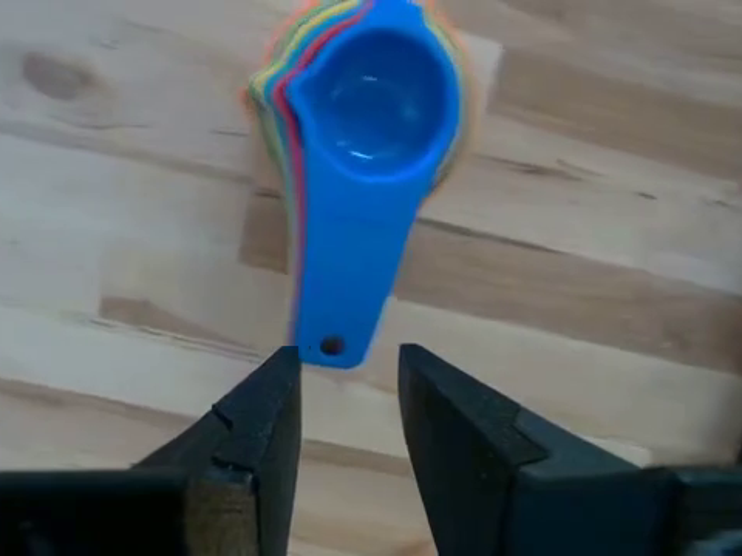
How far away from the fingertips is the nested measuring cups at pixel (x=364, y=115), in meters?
about 0.103 m

